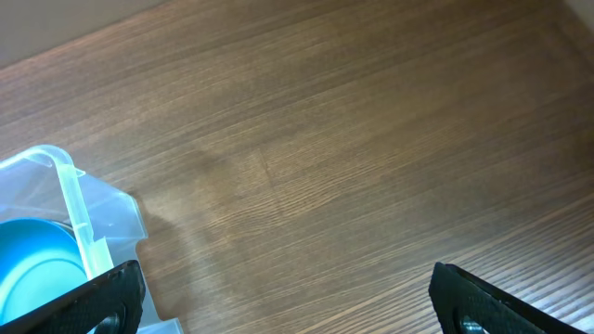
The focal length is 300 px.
Relative to my fingers, the blue bowl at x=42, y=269 is on my left.
To line the gripper up with the container at x=50, y=193, it needs to move 0.258 metres to the left.
